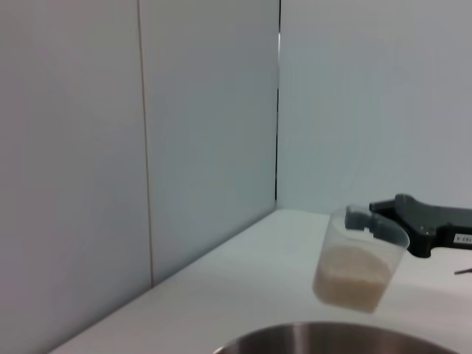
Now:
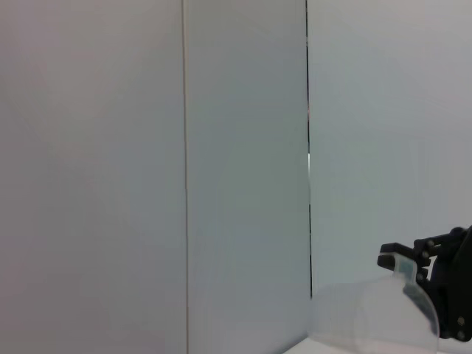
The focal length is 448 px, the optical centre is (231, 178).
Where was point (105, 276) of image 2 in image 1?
[51, 147]
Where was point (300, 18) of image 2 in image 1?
out of view
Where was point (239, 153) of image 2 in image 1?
[202, 15]
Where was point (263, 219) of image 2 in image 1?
[229, 93]
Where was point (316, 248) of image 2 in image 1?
[283, 127]
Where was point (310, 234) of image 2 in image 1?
[277, 111]
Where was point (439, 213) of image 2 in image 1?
[412, 87]
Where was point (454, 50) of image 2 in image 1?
out of view
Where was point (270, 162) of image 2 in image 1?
[237, 29]
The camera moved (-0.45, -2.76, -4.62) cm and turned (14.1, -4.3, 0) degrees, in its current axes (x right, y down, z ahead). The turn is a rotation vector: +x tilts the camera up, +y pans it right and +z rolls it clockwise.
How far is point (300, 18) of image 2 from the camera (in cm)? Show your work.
In image 1: out of view, so can't triangulate
Depth by eye ≈ 91.7 cm
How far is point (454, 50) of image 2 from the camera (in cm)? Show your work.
In image 1: out of view, so can't triangulate
Depth by eye ≈ 79.3 cm
